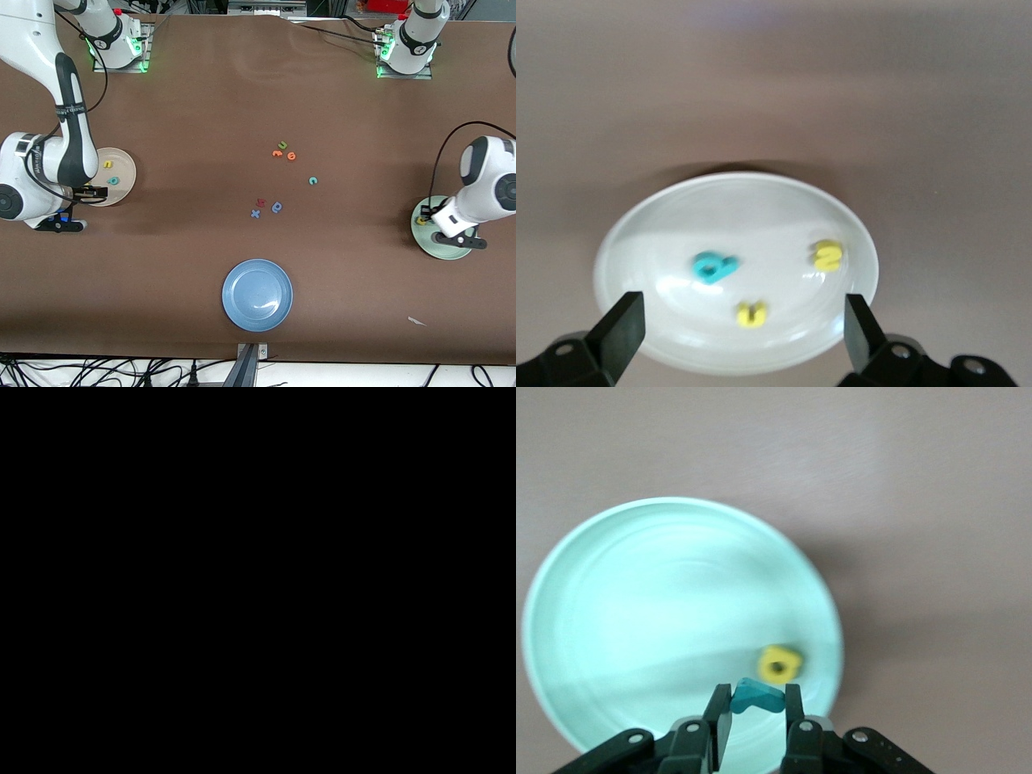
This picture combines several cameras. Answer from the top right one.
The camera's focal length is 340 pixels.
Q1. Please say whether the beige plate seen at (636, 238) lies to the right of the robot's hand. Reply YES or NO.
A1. NO.

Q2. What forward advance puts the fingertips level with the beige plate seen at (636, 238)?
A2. Approximately 7.1 centimetres.

